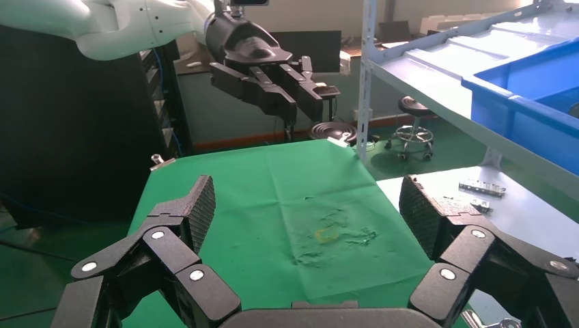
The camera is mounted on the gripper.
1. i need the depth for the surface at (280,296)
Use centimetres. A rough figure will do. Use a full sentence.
In camera coordinates, the surface at (280,296) has a depth of 51 centimetres.
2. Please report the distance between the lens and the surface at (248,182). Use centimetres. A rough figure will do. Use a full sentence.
The depth of the surface at (248,182) is 79 centimetres.
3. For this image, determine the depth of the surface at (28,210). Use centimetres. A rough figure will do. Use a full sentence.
The surface at (28,210) lies at roughly 180 centimetres from the camera.
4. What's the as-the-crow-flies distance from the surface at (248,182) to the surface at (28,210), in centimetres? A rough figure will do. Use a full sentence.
The 3D distance between the surface at (248,182) and the surface at (28,210) comes to 181 centimetres.
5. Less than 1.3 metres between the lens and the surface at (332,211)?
Yes
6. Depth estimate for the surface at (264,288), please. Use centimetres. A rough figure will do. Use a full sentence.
In this image, the depth of the surface at (264,288) is roughly 52 centimetres.
